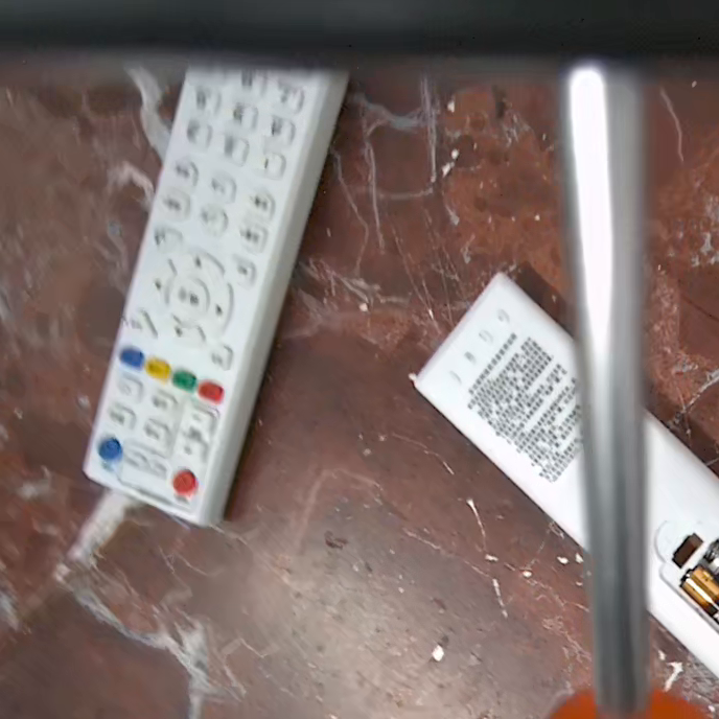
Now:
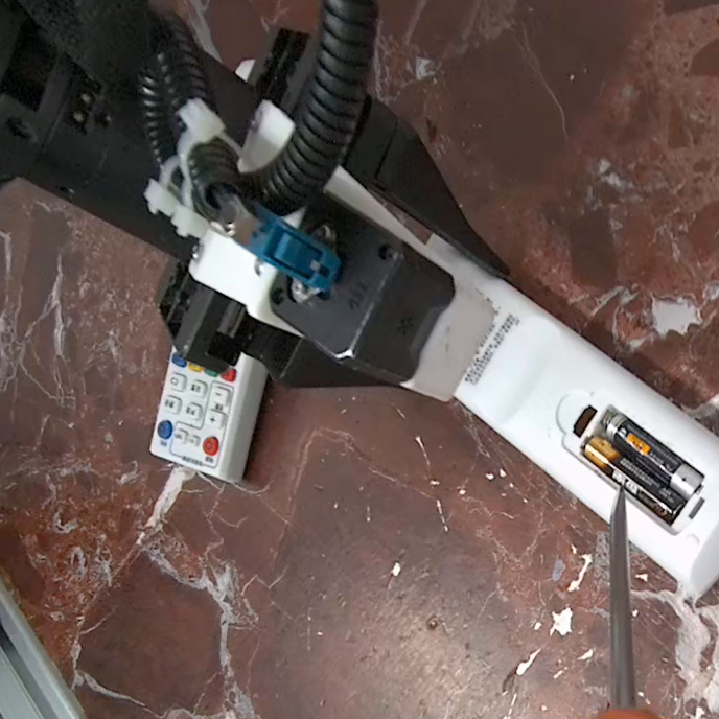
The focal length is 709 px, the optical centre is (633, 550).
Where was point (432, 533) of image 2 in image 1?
[486, 616]
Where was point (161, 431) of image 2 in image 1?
[103, 449]
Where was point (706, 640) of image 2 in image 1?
out of view
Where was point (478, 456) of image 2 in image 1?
[548, 534]
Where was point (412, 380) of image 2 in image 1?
moved
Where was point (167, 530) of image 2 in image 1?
[104, 567]
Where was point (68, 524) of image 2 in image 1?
out of view
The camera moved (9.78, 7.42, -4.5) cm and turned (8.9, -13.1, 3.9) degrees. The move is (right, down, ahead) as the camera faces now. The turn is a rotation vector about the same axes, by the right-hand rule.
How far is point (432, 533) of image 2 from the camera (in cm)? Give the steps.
In image 1: (486, 616)
Lens distortion: small
With the camera's turn undone = (486, 616) rotated by (-8.9, 13.1, -3.9) degrees = (657, 732)
Parallax in x = 657 − 432 = 225 px
Pixels from centre = 657 − 633 = 24 px
Depth = (focal length × move right − pixels from centre × move ahead) ÷ parallax = (709 × 9.78 − 24 × (-4.5)) ÷ 225 = (6934.02 − (-108)) ÷ 225 = 7042.02 ÷ 225 = 31.3 cm
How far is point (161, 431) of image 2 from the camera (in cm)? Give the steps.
In image 1: (103, 449)
Lens distortion: small
With the camera's turn undone = (103, 449) rotated by (-8.9, 13.1, -3.9) degrees = (323, 592)
Parallax in x = 323 − 161 = 162 px
Pixels from centre = 323 − 633 = -310 px
Depth = (focal length × move right − pixels from centre × move ahead) ÷ parallax = (709 × 9.78 − (-310) × (-4.5)) ÷ 162 = (6934.02 − 1395) ÷ 162 = 5539.02 ÷ 162 = 34.2 cm
